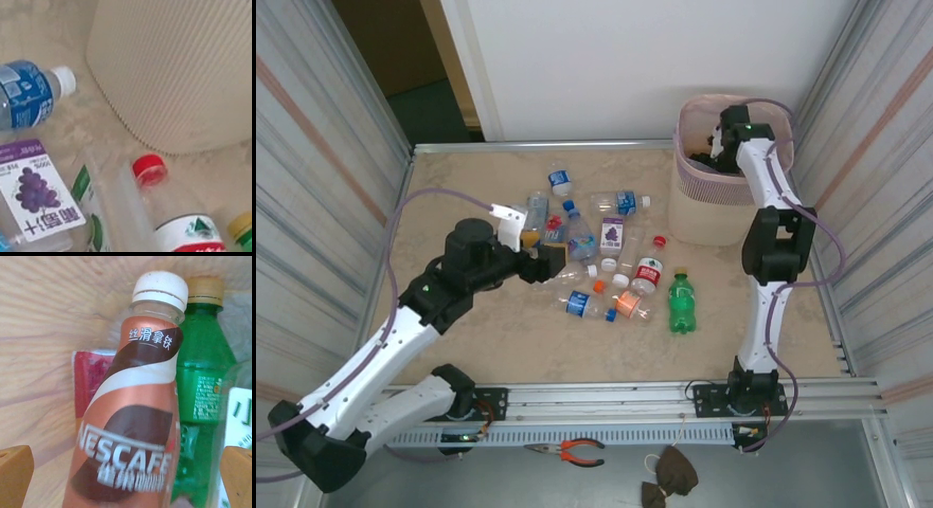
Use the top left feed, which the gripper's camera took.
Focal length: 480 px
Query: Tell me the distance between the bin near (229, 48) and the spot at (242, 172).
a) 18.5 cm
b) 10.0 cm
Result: a
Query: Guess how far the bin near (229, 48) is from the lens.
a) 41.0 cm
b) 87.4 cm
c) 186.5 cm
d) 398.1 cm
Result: a
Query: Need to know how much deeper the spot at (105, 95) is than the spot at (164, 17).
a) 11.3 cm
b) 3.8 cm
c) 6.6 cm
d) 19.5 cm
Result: a
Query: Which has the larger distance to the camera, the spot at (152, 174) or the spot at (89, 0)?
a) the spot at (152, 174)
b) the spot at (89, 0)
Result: b
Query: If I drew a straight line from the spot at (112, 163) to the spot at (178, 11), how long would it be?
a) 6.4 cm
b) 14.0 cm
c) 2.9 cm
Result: b
